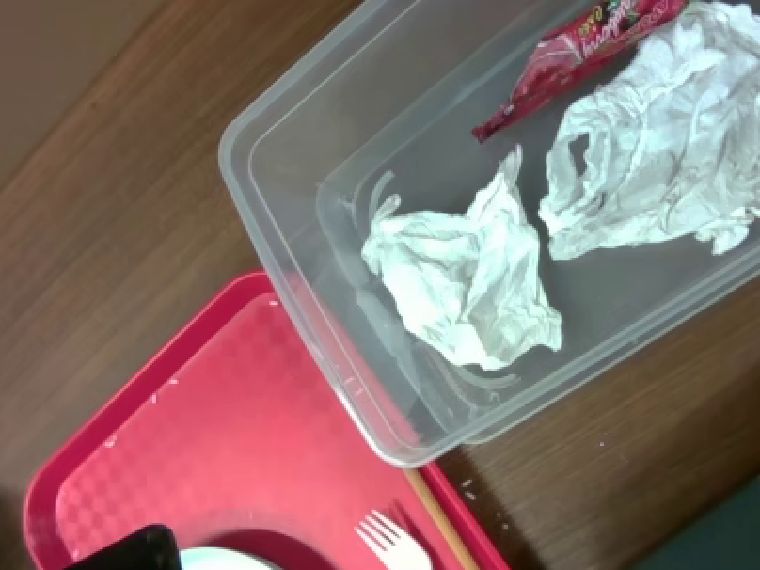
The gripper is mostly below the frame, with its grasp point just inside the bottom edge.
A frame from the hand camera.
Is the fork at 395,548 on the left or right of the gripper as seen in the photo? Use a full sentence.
To reach the fork at 395,548, the hand has to go left.
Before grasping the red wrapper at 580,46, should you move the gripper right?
Yes
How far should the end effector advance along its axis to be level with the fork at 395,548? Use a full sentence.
Looking down the gripper's axis, the fingertips are behind the fork at 395,548 by 20.4 centimeters.
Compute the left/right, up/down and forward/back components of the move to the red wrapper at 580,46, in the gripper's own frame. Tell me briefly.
It's 5.4 centimeters right, 7.6 centimeters up and 27.7 centimeters forward.
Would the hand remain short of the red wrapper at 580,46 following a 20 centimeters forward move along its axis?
Yes
